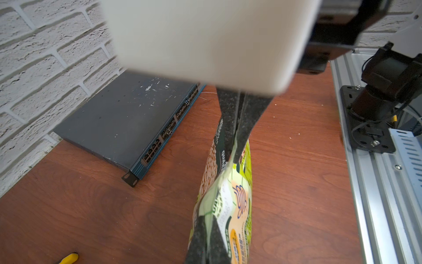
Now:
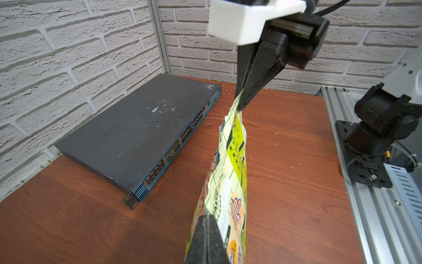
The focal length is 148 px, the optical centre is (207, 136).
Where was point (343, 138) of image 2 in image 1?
[347, 105]
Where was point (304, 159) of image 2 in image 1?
[304, 129]
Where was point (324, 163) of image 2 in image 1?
[324, 132]
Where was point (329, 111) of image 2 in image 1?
[334, 77]
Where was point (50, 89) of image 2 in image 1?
[38, 74]
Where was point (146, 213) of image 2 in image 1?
[146, 189]
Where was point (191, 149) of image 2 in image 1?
[187, 126]
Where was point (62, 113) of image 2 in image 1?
[55, 98]
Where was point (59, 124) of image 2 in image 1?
[55, 110]
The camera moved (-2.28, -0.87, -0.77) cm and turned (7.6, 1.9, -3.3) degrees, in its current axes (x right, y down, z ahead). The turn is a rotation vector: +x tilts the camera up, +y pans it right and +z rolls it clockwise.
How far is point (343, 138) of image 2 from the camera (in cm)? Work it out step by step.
In image 1: (347, 105)
Lens distortion: small
Without the rotation = (347, 105) rotated by (-7.6, -1.9, 3.3) degrees = (337, 133)
Parallax in x = 337 - 343 = -6 px, too small to triangulate
Depth ≈ 40.0 cm
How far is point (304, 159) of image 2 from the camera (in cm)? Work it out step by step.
In image 1: (304, 129)
Lens distortion: small
Without the rotation = (304, 129) rotated by (-7.6, -1.9, 3.3) degrees = (297, 154)
Parallax in x = 297 - 304 = -7 px, too small to triangulate
Depth ≈ 36.9 cm
